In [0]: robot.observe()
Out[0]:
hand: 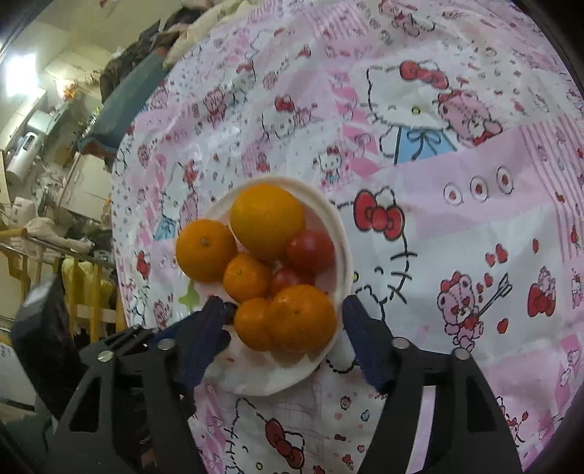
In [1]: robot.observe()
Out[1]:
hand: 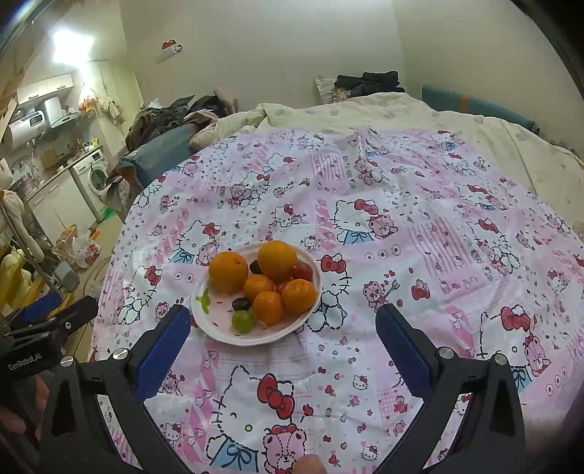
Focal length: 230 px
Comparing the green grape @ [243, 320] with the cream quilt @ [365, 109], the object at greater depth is the cream quilt.
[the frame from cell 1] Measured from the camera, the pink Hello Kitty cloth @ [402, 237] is 32.9 centimeters away.
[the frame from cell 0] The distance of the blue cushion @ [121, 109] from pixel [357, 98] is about 53.4 centimeters.
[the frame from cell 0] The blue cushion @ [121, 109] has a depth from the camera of 36.9 centimeters.
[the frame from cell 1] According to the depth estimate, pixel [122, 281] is 40.5 centimeters from the camera.
